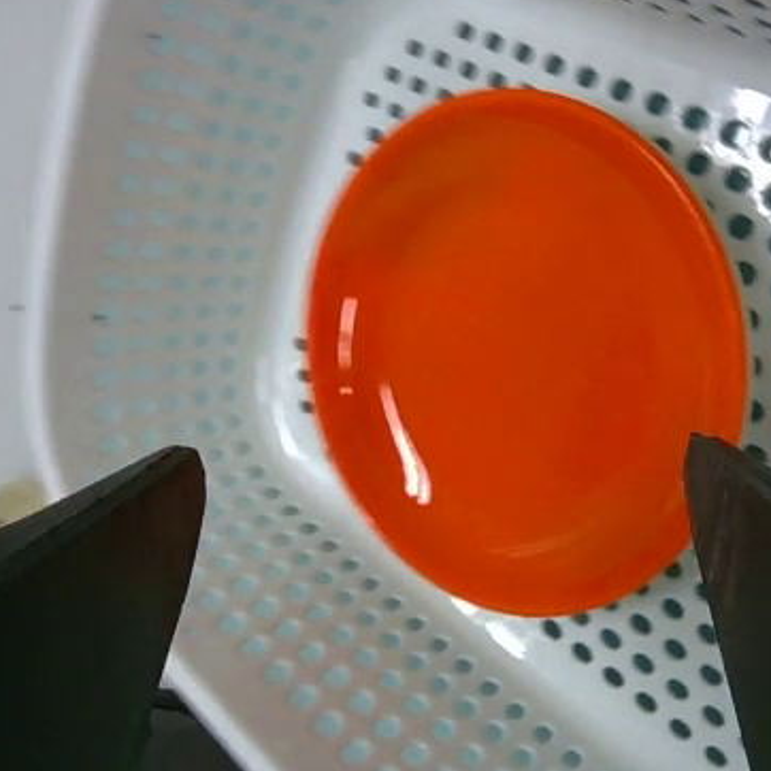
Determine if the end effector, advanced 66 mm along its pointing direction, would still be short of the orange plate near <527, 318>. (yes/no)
yes

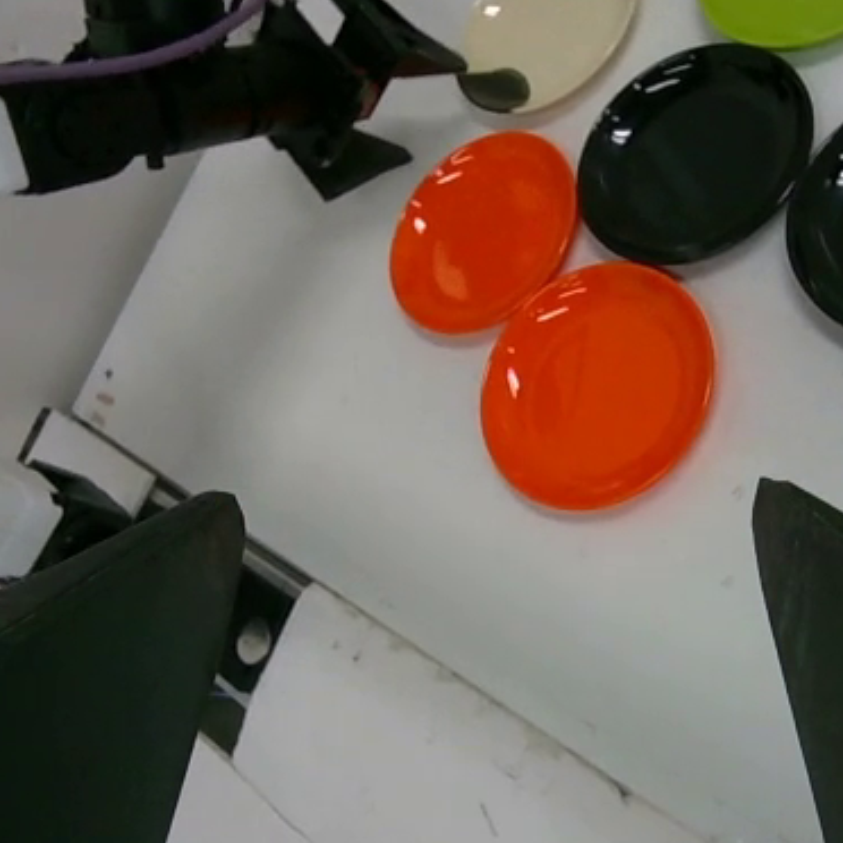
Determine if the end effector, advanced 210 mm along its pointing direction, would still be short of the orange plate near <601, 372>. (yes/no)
yes

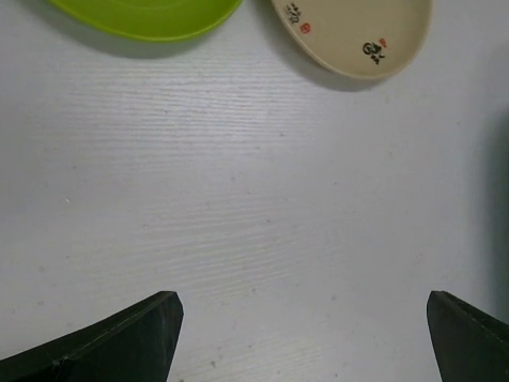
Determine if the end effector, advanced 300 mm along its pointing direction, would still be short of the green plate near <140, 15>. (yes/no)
no

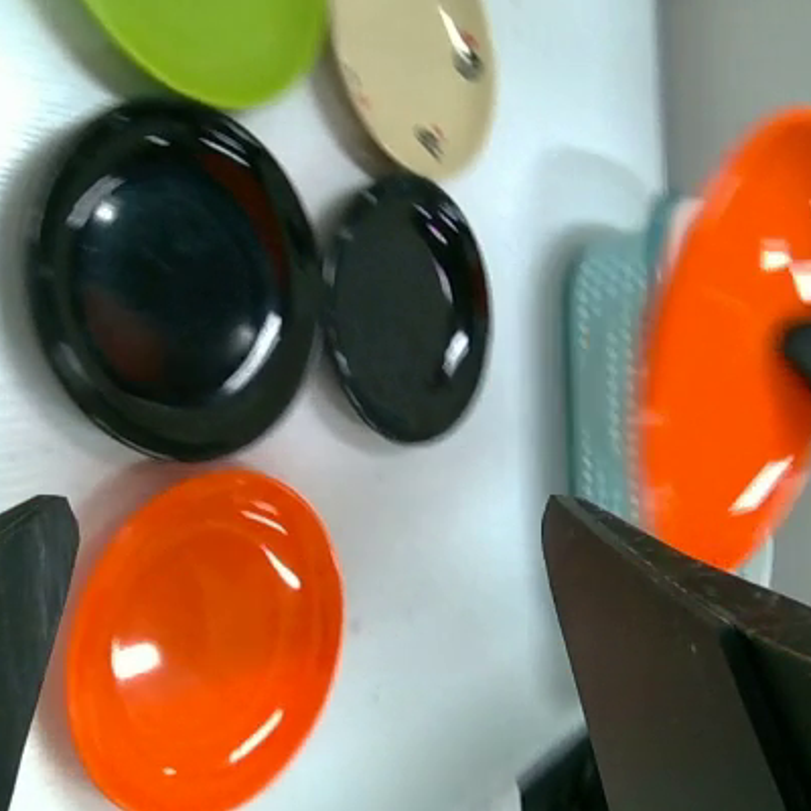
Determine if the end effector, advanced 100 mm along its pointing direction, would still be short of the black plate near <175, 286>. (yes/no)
yes

